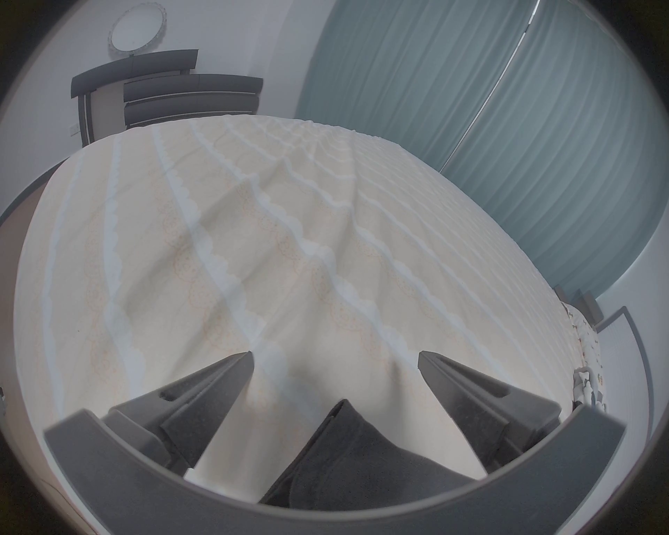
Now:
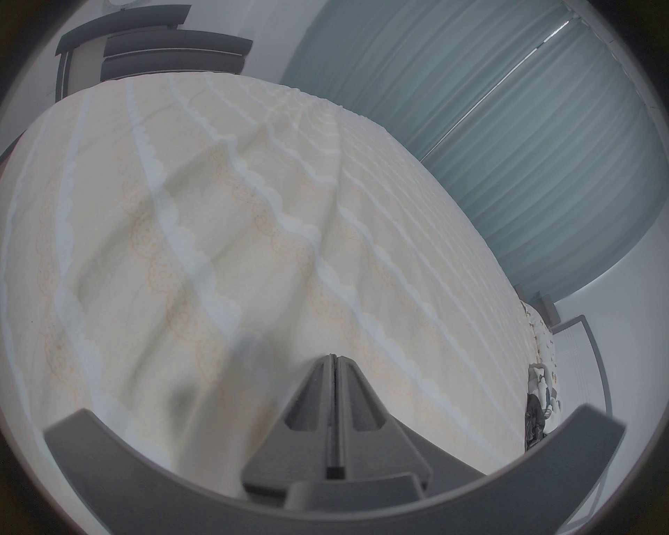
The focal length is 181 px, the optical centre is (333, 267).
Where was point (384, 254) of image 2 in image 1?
[404, 268]
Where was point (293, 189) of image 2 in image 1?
[312, 216]
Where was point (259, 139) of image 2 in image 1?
[278, 174]
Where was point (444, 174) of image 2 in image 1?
[466, 180]
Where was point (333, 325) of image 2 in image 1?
[353, 337]
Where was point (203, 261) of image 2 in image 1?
[235, 283]
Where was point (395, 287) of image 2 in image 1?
[417, 300]
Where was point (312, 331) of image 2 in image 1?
[332, 342]
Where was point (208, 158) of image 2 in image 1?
[235, 196]
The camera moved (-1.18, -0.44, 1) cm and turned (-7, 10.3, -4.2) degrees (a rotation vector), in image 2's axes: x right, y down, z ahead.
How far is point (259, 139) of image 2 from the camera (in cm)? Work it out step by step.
In image 1: (278, 174)
Lens distortion: too large to triangulate
Depth ≈ 17.7 cm
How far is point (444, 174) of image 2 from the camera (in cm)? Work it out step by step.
In image 1: (466, 180)
Lens distortion: too large to triangulate
Depth ≈ 108.3 cm
